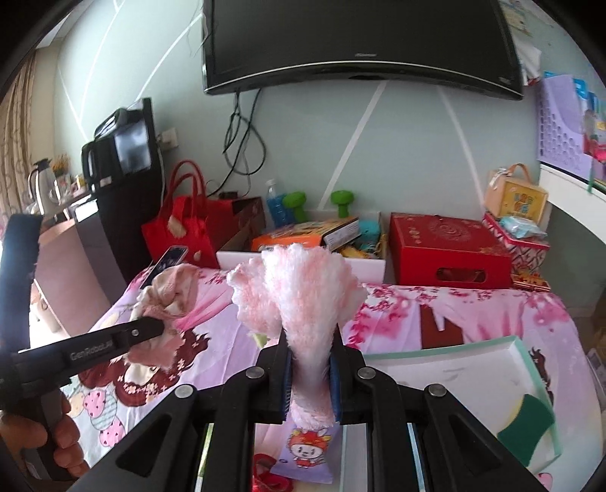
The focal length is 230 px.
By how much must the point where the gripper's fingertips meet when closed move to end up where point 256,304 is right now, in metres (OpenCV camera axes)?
(-0.029, -0.016, -0.004)

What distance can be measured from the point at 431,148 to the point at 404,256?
38.1cm

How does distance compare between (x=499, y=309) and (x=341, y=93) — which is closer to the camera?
(x=499, y=309)

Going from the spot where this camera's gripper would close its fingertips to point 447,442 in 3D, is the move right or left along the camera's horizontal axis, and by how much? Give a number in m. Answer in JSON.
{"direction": "right", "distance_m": 0.036}

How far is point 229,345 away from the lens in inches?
13.95

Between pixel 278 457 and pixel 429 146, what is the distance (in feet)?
2.624

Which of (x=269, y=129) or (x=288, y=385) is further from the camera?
(x=269, y=129)

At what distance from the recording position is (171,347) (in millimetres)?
169

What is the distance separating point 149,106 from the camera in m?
0.553

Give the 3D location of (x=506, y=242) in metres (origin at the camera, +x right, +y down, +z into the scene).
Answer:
(0.565, -0.072, 0.478)

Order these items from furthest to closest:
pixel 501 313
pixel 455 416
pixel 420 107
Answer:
pixel 420 107 → pixel 501 313 → pixel 455 416

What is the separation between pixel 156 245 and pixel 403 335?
712 mm

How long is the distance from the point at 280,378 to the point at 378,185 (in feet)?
2.353

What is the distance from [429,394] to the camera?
0.201 ft

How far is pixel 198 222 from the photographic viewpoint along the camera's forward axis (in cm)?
55.3

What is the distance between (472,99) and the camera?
437 millimetres

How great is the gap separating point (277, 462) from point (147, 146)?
3.119 ft

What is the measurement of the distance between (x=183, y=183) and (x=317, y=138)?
1.782ft

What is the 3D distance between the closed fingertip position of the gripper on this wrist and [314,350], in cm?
3.3

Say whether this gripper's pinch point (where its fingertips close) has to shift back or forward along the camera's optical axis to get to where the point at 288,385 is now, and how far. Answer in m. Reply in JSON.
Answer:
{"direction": "back", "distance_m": 0.049}

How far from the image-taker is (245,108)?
62.8 cm

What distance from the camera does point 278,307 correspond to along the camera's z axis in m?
0.115

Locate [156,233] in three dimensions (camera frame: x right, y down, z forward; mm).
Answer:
(-462, -104, 603)

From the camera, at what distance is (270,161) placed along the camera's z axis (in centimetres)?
72.1

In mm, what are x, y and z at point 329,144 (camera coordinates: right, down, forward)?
(69, -382, 653)

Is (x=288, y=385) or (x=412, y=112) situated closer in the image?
(x=288, y=385)

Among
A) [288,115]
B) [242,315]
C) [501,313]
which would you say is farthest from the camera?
[288,115]
